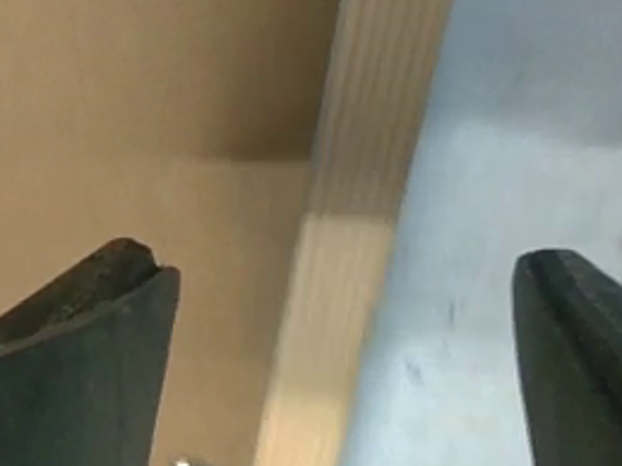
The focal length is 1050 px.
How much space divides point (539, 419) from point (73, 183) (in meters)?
0.089

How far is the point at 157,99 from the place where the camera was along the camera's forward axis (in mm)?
167

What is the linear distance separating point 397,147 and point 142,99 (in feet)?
0.140

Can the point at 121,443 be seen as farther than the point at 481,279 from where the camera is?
No

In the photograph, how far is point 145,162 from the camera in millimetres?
175

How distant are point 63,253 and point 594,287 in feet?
0.340

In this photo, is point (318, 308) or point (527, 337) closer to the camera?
point (527, 337)

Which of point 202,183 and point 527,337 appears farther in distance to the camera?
point 202,183

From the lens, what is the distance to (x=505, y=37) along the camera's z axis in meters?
0.159

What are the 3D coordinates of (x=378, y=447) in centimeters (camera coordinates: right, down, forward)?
(1.4, 4.4, 22.0)

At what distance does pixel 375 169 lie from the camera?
157 millimetres

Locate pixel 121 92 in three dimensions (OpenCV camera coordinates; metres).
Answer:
(-0.030, -0.023, 0.167)

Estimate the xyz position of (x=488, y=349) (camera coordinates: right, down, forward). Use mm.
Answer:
(34, 22, 199)

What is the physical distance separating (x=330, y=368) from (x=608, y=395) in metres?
0.092

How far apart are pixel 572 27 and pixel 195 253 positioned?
7.5 cm

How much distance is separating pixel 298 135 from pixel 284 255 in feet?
0.081

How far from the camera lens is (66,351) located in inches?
4.06

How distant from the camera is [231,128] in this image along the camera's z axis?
0.552 feet

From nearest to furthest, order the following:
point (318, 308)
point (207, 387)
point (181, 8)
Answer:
point (181, 8) < point (318, 308) < point (207, 387)

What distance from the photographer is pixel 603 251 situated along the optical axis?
0.182 m

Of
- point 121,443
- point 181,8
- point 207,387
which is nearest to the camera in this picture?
point 121,443

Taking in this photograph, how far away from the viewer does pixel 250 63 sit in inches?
6.31

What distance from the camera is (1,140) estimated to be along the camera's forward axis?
17.6 centimetres
